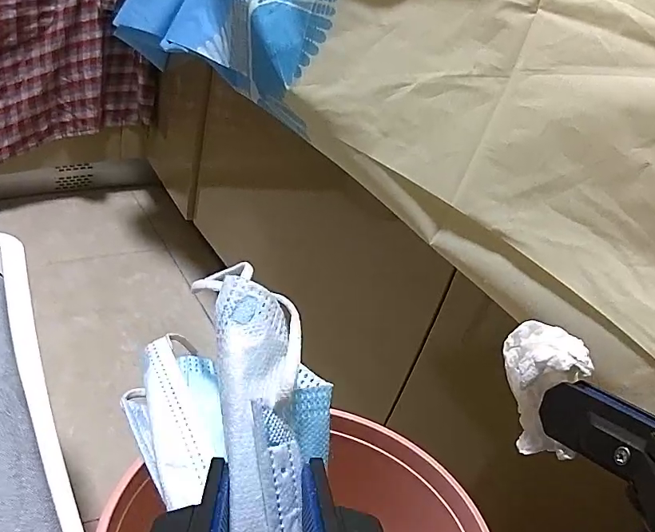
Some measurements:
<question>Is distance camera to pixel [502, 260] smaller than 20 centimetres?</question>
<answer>no</answer>
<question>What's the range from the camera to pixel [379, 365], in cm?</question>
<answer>51.4 centimetres</answer>
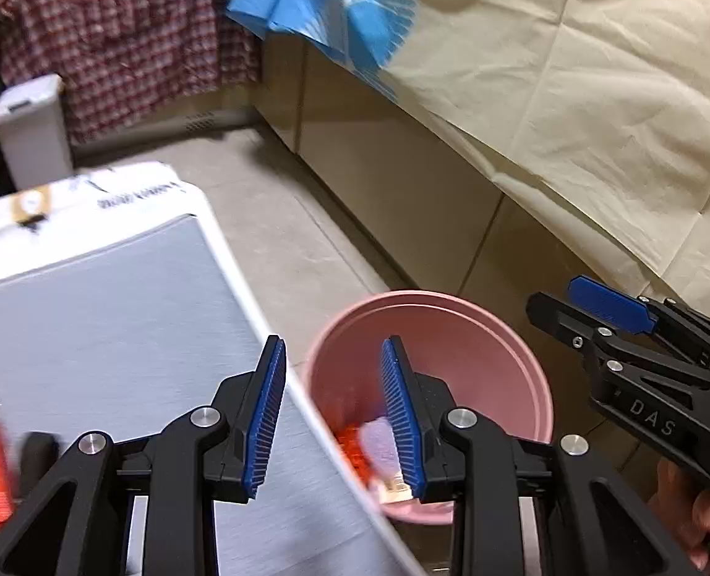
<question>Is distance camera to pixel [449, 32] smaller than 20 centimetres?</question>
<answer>no</answer>
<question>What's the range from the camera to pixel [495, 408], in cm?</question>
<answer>42.3 centimetres</answer>
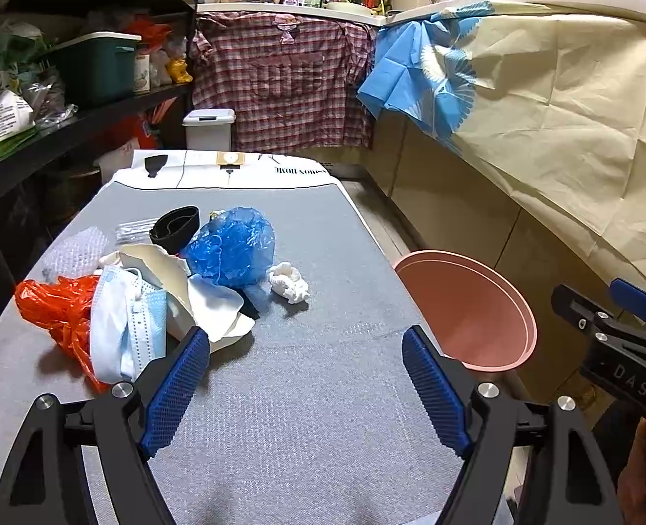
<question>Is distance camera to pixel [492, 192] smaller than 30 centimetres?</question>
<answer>no</answer>
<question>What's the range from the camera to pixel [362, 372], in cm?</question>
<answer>24.2 centimetres</answer>
